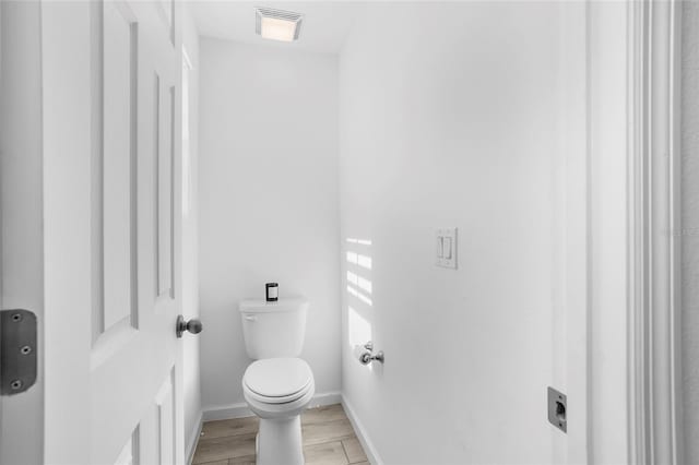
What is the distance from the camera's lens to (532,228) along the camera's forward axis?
716mm

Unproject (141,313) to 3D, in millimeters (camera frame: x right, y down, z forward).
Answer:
(-404, 158, 696)

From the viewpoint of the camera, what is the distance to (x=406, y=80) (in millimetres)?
1309

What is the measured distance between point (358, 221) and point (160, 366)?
1.29 meters

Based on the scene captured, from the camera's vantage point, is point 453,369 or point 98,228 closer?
point 98,228

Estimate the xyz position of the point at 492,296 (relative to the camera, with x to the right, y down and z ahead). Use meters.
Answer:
(0.33, 0.15, 0.84)

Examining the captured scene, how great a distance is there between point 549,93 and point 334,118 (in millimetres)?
1844

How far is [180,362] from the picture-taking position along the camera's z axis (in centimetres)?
103

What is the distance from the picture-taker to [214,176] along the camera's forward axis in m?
2.18

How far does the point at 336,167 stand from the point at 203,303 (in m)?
1.19

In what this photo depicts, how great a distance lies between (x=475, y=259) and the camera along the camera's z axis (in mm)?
905

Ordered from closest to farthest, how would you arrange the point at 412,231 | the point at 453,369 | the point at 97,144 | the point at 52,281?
the point at 52,281 < the point at 97,144 < the point at 453,369 < the point at 412,231

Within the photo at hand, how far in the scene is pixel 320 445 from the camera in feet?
6.25

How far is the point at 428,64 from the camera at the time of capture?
1.14 meters

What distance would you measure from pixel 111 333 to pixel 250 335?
1.55 m

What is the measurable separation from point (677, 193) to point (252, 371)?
1.74 m

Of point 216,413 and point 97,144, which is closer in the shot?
point 97,144

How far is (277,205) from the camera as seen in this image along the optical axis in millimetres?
2283

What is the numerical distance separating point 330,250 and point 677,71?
200 cm

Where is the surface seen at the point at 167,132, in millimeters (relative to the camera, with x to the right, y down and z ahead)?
(-456, -251, 897)

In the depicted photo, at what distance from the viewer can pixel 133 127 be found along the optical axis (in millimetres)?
683

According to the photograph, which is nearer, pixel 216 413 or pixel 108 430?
pixel 108 430

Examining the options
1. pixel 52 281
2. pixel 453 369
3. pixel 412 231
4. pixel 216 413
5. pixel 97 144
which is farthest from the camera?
pixel 216 413
